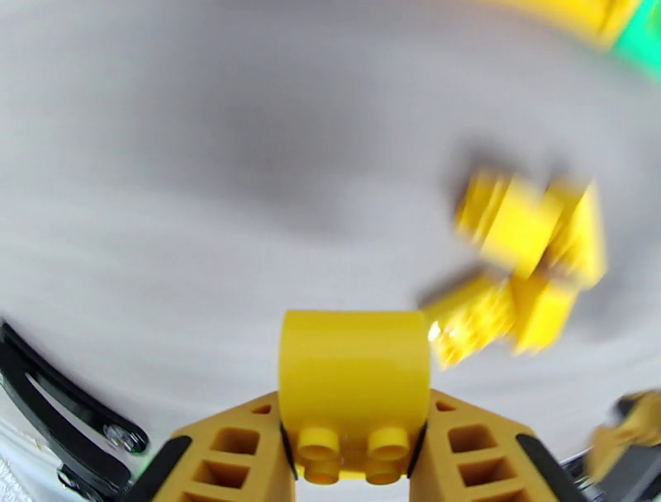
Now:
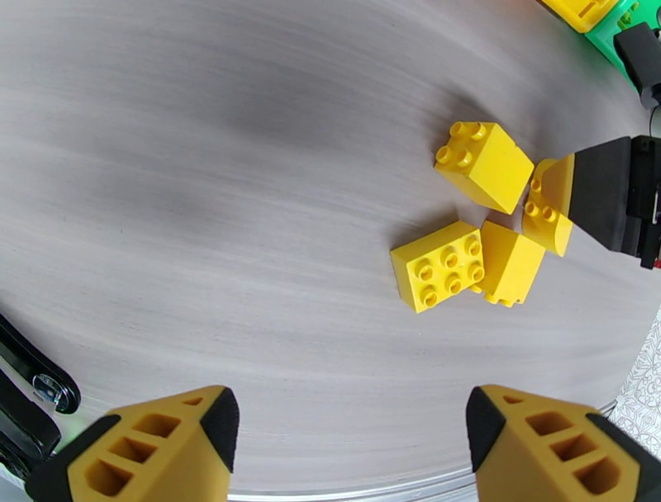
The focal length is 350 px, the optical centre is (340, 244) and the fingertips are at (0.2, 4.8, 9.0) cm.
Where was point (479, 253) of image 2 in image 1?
[508, 303]
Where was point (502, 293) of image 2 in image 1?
[531, 340]
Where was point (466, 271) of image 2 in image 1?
[493, 323]
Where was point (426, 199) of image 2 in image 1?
[451, 258]
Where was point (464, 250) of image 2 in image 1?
[490, 306]
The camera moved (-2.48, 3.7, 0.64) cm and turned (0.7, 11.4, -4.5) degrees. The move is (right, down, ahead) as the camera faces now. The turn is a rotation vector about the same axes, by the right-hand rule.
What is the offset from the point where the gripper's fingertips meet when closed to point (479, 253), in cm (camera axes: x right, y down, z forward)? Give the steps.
In image 1: (508, 303)
Lens distortion: too large to triangulate
Estimated depth ≈ 18.2 cm
Right of the camera ≈ 7.7 cm
Down from the camera ≈ 0.5 cm
From the fingertips = (right, down, depth) - fingertips = (7.7, 0.5, 18.2) - (0.2, 4.8, 9.0) = (7.5, -4.3, 9.2) cm
If I closed now, would that point be between the fingertips? no
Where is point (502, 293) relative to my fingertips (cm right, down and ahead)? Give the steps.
In image 1: (531, 340)
Lens distortion: too large to triangulate
Estimated depth ≈ 18.4 cm
Right of the camera ≈ 9.4 cm
Down from the camera ≈ 2.8 cm
From the fingertips = (right, down, depth) - fingertips = (9.4, 2.8, 18.4) - (0.2, 4.8, 9.0) = (9.2, -2.0, 9.4) cm
If I closed now, would that point be between the fingertips? no
